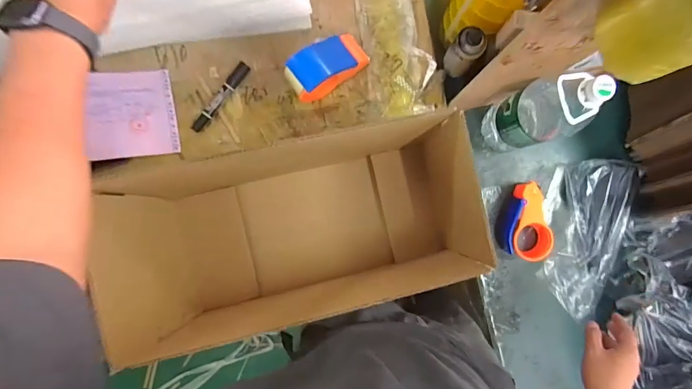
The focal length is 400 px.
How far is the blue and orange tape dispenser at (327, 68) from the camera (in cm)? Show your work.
Edge pixels: (292, 87), (356, 40)
Physical size across the view ≈ 13.3 cm
Size in pixels = √((356 - 292)² + (87 - 40)²) = 79 px
Distance = focal length × physical size / size in pixels = 400 × 13.3 / 79 = 67.3 cm
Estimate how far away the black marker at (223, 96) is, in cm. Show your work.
Edge pixels: (246, 64), (194, 131)
Physical size across the view ≈ 14.7 cm
Size in pixels = √((246 - 194)² + (131 - 64)²) = 85 px
Distance = focal length × physical size / size in pixels = 400 × 14.7 / 85 = 69.2 cm
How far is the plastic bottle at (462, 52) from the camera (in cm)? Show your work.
Edge pixels: (481, 29), (447, 74)
Physical size across the view ≈ 10.1 cm
Size in pixels = √((481 - 447)² + (74 - 29)²) = 56 px
Distance = focal length × physical size / size in pixels = 400 × 10.1 / 56 = 72.1 cm
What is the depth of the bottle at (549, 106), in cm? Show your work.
Edge pixels: (481, 126), (617, 91)
Physical size across the view ≈ 24.2 cm
Size in pixels = √((617 - 481)² + (126 - 91)²) = 140 px
Distance = focal length × physical size / size in pixels = 400 × 24.2 / 140 = 69.1 cm
